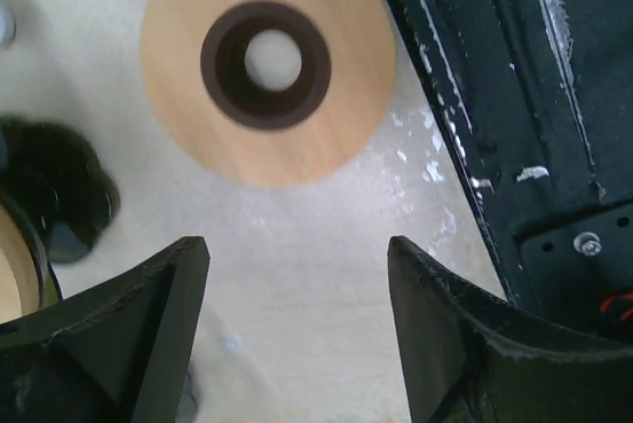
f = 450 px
How much distance separates the camera from the dark bore near (260, 108)?
approximately 22.1 centimetres
To pick up the dark bore near (260, 108), how wide is it across?
approximately 6.0 centimetres
